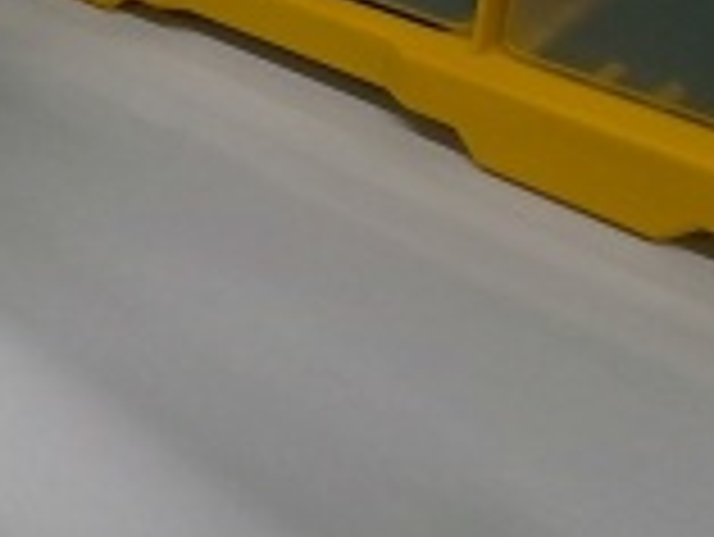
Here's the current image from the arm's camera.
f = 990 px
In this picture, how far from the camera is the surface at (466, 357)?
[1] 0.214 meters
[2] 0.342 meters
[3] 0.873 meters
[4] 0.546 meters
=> 1
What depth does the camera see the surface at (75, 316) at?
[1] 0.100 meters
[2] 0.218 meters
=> 2
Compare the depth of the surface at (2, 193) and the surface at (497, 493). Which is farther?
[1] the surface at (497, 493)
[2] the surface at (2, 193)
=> 2
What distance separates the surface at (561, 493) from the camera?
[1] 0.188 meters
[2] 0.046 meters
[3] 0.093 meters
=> 1
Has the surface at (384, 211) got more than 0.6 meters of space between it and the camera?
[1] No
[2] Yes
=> 1
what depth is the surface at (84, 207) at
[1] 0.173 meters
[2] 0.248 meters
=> 2
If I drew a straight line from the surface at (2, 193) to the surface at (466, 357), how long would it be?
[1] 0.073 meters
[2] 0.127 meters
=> 2
